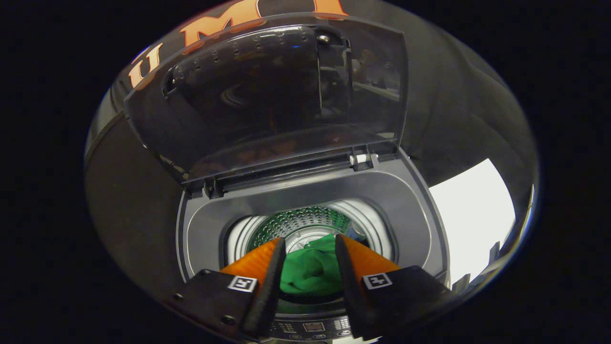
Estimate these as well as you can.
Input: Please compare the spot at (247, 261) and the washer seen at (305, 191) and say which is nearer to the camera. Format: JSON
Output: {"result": "spot at (247, 261)"}
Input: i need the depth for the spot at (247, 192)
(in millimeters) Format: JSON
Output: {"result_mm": 224}
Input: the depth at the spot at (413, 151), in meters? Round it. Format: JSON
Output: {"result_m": 0.87}
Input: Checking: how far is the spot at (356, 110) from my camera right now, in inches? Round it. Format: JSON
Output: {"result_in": 7}
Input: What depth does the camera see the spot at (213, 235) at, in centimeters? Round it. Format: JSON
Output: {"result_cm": 23}
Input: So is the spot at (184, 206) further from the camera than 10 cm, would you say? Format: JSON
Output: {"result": true}
